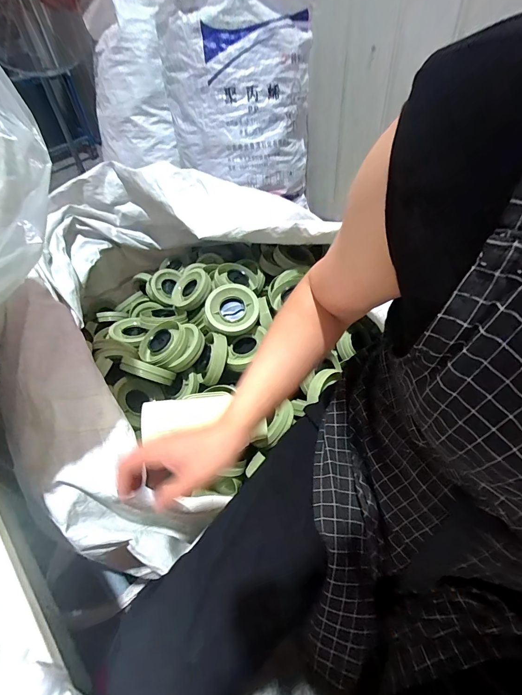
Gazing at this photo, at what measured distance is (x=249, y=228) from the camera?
1158 mm

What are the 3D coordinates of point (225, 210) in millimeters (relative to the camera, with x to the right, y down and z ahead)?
(-124, -476, 1199)

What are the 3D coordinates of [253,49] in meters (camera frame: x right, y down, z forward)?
(-0.032, -1.146, 1.357)

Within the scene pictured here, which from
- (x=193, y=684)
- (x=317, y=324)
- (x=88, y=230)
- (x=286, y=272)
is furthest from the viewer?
(x=88, y=230)

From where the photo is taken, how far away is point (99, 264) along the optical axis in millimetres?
1306

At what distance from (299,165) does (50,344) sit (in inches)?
59.93

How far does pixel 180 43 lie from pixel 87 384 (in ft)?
4.969

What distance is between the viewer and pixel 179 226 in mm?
1360

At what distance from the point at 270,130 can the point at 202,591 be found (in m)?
1.728

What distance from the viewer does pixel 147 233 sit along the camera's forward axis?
4.502ft

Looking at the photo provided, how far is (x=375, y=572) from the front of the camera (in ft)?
1.193

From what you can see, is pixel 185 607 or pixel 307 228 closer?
pixel 185 607

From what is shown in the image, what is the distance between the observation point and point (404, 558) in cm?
35.5

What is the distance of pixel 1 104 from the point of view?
19.04 inches

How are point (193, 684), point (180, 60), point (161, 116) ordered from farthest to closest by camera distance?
point (161, 116)
point (180, 60)
point (193, 684)

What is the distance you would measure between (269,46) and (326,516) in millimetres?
1682

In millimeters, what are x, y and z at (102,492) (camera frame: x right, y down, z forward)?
(-253, 232, 523)

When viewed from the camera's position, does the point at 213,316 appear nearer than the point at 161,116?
Yes

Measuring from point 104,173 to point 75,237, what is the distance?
300mm

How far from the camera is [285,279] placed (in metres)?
1.048

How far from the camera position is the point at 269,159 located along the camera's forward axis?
5.265 feet

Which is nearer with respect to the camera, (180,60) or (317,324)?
(317,324)

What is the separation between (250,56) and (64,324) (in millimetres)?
1289
